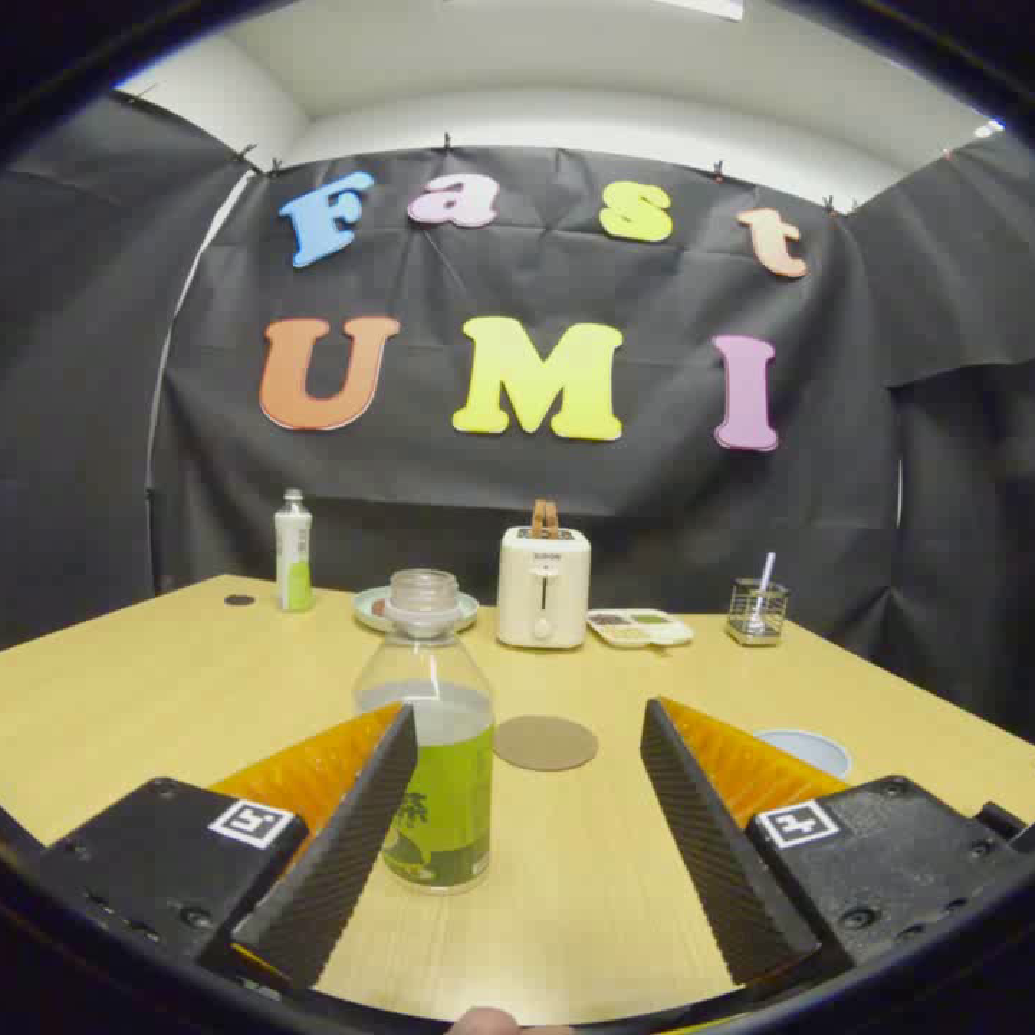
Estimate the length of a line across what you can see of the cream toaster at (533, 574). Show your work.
Actual size ≈ 12.5 cm
Edge pixels: (497, 573), (590, 577)
Apparent size = √((590 − 497)² + (577 − 573)²) = 93 px
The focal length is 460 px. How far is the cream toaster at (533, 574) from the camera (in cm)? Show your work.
Depth = focal length × actual size ÷ apparent size = 460 × 12.5 ÷ 93 = 61.8 cm
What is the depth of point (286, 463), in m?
0.831
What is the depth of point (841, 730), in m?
0.344
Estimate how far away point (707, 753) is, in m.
0.106
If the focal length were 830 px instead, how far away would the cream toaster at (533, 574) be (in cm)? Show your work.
Depth = focal length × actual size ÷ apparent size = 830 × 12.5 ÷ 93 = 111.6 cm
